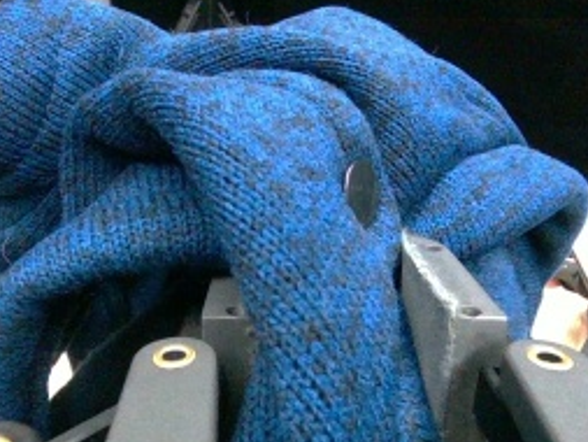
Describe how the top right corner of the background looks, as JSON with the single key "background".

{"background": "dark, nearly black"}

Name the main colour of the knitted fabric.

Blue with dark flecks

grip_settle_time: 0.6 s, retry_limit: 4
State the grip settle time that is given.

0.6 s

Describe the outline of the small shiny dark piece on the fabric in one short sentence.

It looks like an oval from this angle.

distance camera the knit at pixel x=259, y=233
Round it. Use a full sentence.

The knit at pixel x=259, y=233 is at a depth of 0.08 m.

